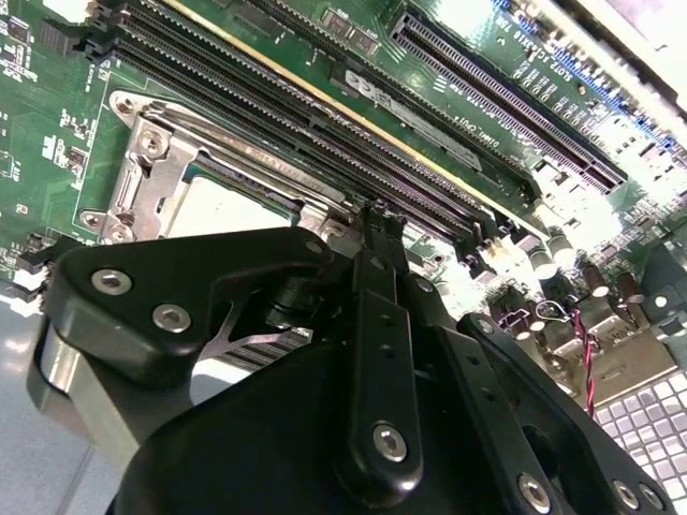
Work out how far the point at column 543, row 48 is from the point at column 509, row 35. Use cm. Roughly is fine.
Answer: 1 cm.
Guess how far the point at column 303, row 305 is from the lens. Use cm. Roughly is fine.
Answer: 11 cm.
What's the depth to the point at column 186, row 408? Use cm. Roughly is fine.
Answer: 7 cm.
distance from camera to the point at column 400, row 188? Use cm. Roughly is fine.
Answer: 15 cm.
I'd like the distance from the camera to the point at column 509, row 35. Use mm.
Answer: 118 mm.
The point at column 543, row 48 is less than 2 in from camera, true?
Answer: No.
